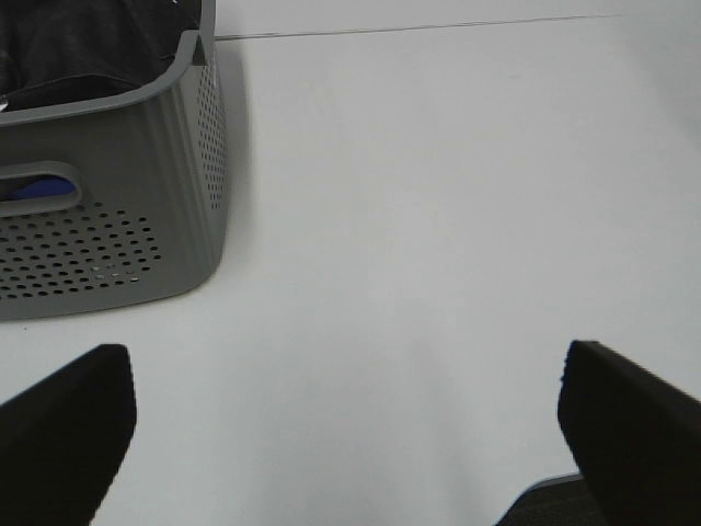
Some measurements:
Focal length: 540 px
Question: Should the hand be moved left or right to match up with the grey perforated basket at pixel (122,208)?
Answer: Left

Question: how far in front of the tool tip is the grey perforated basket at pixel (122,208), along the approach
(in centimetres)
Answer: About 22.3 centimeters

